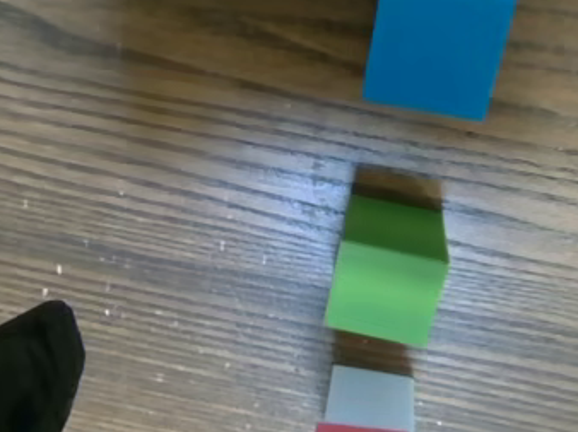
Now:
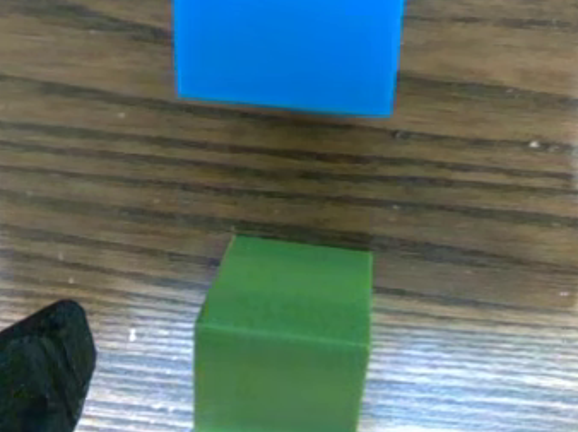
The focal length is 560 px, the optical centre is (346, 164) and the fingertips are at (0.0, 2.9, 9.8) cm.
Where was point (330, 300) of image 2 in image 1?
[421, 237]
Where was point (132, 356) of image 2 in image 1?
[263, 276]
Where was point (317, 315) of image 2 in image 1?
[414, 244]
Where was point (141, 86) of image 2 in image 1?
[306, 88]
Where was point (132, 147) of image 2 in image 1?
[292, 128]
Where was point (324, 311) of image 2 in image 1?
[418, 243]
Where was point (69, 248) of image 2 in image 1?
[233, 193]
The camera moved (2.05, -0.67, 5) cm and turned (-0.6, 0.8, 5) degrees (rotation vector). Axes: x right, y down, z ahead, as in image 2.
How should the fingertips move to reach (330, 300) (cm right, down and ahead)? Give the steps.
Same point in image 1: (421, 237)
Lens distortion: small
Corrected for the turn = (421, 237) rotated by (0.6, -0.8, -5) degrees = (419, 224)
Parallax in x = 419 - 330 = 89 px
Pixels from centre = 419 - 346 = 73 px
Depth = (focal length * move right - pixels from centre * move ahead) / parallax = (560 * 2.05 - 73 * 5) / 89 = (1148 - 365) / 89 = 783 / 89 = 8.8 cm
Right of the camera = (x - centre x) * depth / focal length = (330 - 346) * 8.8 / 560 = -0.3 cm
Down from the camera = (y - centre y) * depth / focal length = (300 - 164) * 8.8 / 560 = 2.1 cm
From the fingertips = (right, down, depth) - fingertips = (-0.3, 2.1, 8.8) - (0.0, 2.9, 9.8) = (-0.3, -0.8, -1.0) cm
Is that point where the fingertips would close? maybe
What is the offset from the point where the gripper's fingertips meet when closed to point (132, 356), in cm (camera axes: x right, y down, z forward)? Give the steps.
Same point in image 1: (263, 276)
Lens distortion: small
Corrected for the turn = (263, 276) rotated by (0.6, -0.8, -5) degrees = (265, 277)
Parallax in x = 265 - 132 = 133 px
Pixels from centre = 265 - 346 = -81 px
Depth = (focal length * move right - pixels from centre * move ahead) / parallax = (560 * 2.05 - (-81) * 5) / 133 = (1148 - (-405)) / 133 = 1553 / 133 = 11.7 cm
Right of the camera = (x - centre x) * depth / focal length = (132 - 346) * 11.7 / 560 = -4.5 cm
Down from the camera = (y - centre y) * depth / focal length = (356 - 164) * 11.7 / 560 = 4.0 cm
From the fingertips = (right, down, depth) - fingertips = (-4.5, 4.0, 11.7) - (0.0, 2.9, 9.8) = (-4.5, 1.1, 1.9) cm
Is that point where the fingertips would close? no
